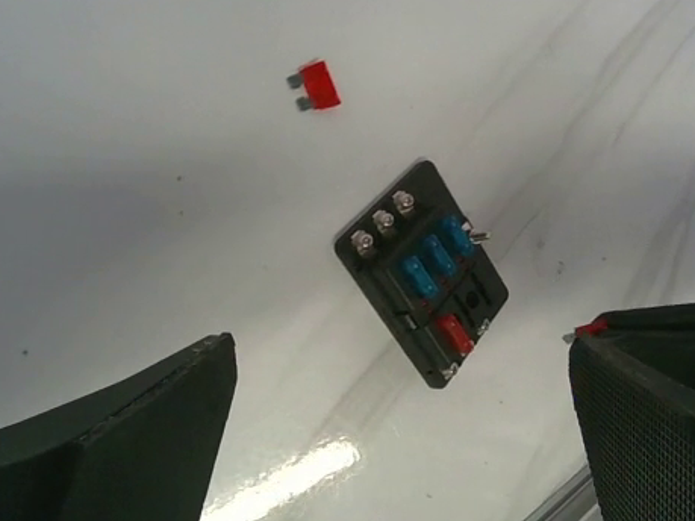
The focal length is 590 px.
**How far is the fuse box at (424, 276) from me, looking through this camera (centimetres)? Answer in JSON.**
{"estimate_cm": 23.8}

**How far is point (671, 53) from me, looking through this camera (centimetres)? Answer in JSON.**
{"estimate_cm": 45.1}

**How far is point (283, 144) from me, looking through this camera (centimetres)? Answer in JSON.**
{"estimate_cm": 23.8}

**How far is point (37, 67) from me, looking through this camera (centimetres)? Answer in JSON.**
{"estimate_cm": 19.1}

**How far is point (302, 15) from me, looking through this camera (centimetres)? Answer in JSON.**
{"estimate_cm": 25.0}

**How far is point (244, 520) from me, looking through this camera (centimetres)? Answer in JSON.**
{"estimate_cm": 21.4}

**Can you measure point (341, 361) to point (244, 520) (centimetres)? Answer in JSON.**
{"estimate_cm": 6.9}

